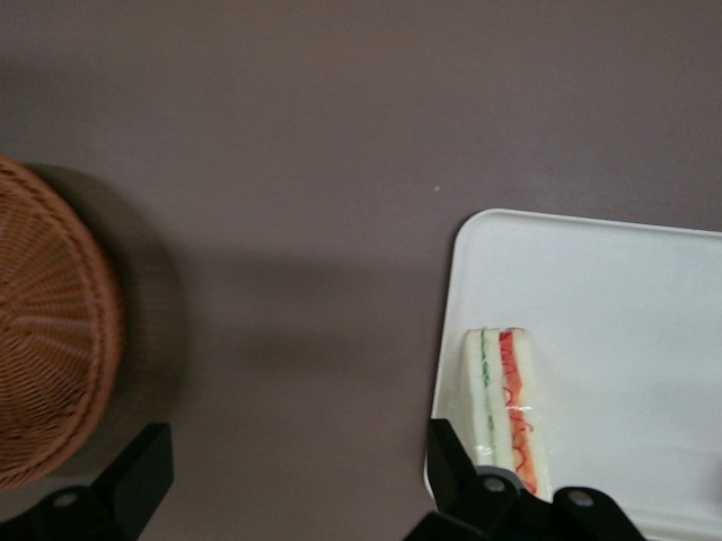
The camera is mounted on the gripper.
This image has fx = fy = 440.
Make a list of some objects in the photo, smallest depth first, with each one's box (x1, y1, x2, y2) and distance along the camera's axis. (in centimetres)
- wrapped sandwich: [455, 329, 552, 499]; 28.6 cm
- white tray: [432, 210, 722, 540]; 36.4 cm
- brown wicker basket: [0, 157, 123, 489]; 39.2 cm

